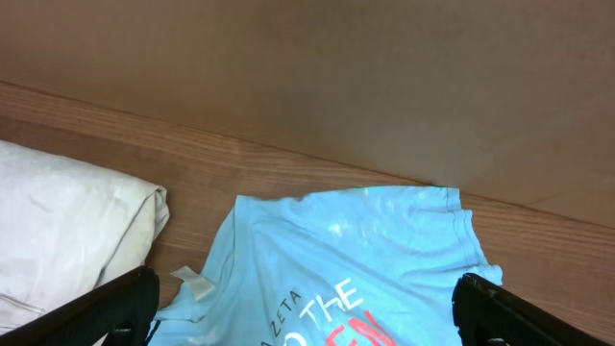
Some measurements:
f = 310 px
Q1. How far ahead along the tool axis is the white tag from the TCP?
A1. 20.5 cm

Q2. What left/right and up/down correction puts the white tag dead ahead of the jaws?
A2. left by 13.1 cm; down by 21.2 cm

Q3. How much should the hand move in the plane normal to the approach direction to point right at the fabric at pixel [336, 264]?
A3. right by 3.7 cm; down by 21.3 cm

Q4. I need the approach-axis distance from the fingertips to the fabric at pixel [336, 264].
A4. 24.2 cm

